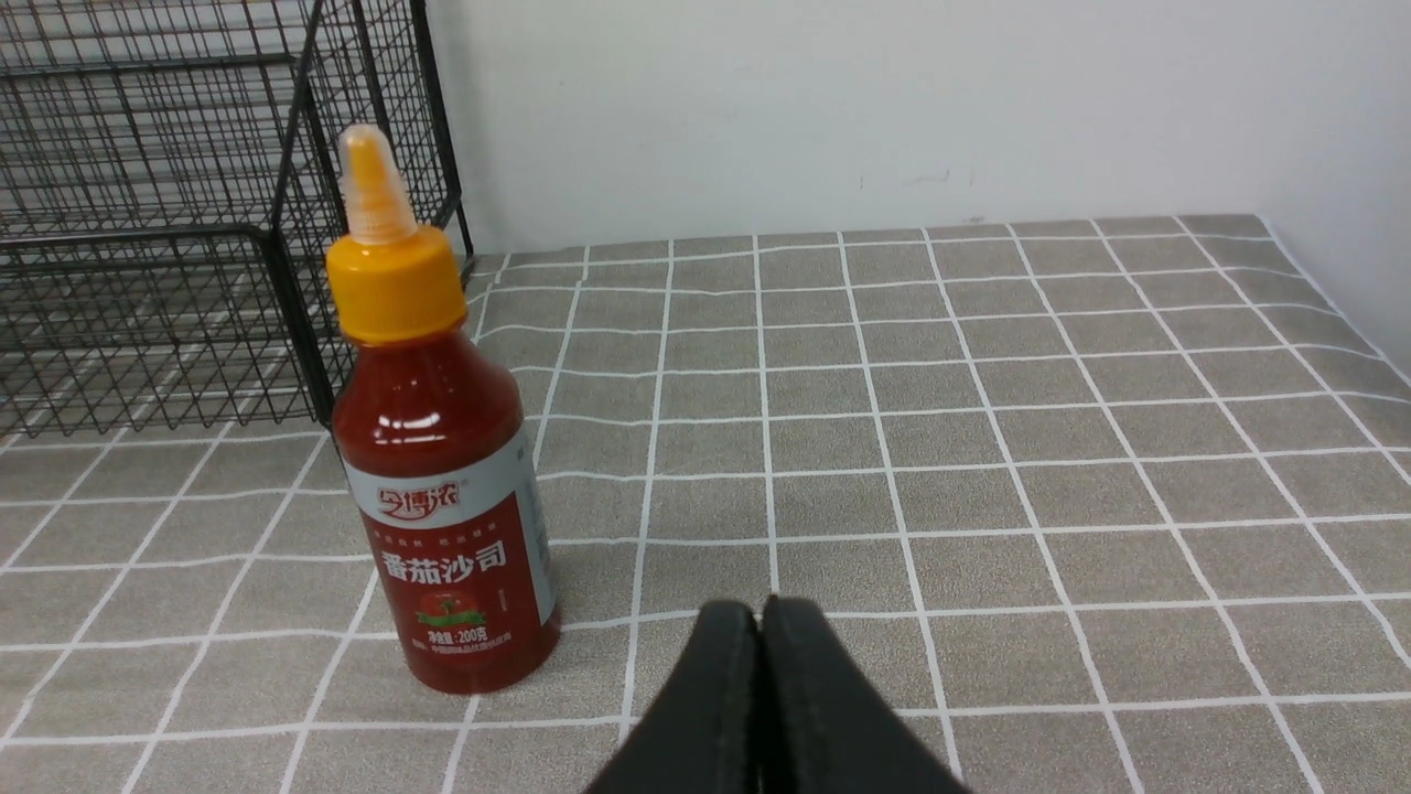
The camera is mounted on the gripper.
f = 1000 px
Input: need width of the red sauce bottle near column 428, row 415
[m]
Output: 0.051 metres
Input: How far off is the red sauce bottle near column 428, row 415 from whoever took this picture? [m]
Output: 0.273 metres
